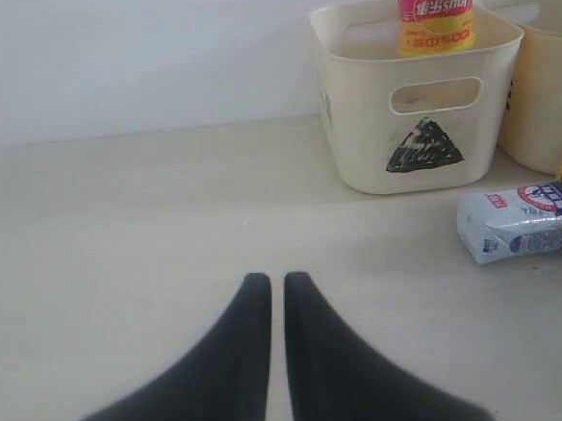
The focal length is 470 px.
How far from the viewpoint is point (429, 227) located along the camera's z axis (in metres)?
0.438

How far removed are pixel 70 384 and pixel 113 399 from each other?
3.7 centimetres

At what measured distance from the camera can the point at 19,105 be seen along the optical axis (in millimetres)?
674

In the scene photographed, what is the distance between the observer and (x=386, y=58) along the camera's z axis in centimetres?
63.5

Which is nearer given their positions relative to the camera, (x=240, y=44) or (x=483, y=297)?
(x=483, y=297)

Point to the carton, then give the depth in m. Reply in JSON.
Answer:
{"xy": [524, 217], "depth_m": 0.354}

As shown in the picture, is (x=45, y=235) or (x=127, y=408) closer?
(x=127, y=408)

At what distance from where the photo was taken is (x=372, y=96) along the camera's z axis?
41.3cm

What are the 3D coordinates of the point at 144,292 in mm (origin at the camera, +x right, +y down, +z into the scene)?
(-115, 70, 405)

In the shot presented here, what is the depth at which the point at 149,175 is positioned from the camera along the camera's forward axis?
58.1cm

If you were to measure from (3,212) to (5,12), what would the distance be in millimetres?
264

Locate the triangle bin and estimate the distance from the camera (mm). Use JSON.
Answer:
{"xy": [424, 112], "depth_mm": 419}

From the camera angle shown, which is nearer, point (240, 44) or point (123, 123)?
point (240, 44)

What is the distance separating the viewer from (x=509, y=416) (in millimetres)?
284

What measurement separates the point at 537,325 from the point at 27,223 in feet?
1.610

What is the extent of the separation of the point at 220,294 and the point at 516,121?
0.336m

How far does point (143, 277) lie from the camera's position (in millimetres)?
422

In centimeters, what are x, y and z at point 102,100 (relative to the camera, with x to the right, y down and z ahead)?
(-25.4, -15.7, 67.3)

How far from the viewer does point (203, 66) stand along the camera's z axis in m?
0.647
